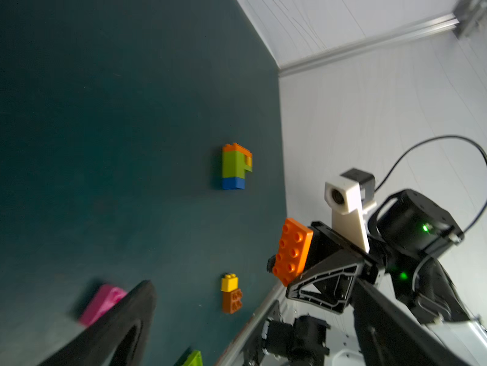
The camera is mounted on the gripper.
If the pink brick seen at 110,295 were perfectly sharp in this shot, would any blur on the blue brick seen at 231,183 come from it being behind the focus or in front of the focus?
Behind the focus
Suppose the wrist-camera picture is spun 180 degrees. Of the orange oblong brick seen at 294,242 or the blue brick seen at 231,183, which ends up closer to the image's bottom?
The blue brick
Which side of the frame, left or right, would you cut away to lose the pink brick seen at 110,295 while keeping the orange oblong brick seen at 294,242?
Left
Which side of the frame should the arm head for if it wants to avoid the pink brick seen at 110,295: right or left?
Right
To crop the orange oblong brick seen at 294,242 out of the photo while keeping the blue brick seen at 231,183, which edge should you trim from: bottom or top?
Bottom
